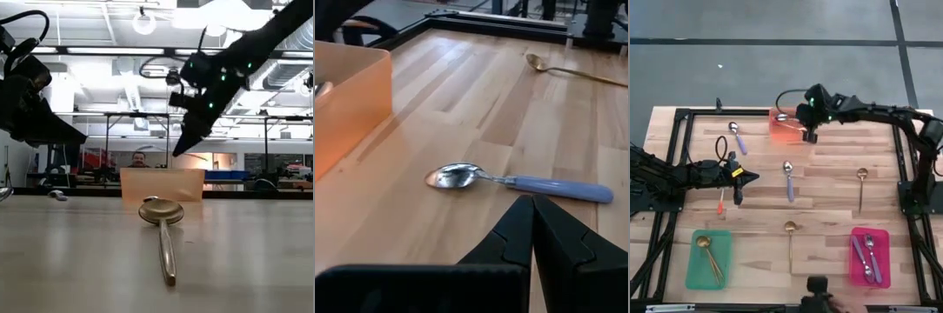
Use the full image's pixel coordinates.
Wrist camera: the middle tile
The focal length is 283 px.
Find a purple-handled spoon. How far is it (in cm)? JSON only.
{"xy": [515, 182], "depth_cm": 25.0}
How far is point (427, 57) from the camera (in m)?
0.488
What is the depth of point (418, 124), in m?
0.324
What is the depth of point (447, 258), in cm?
19.7
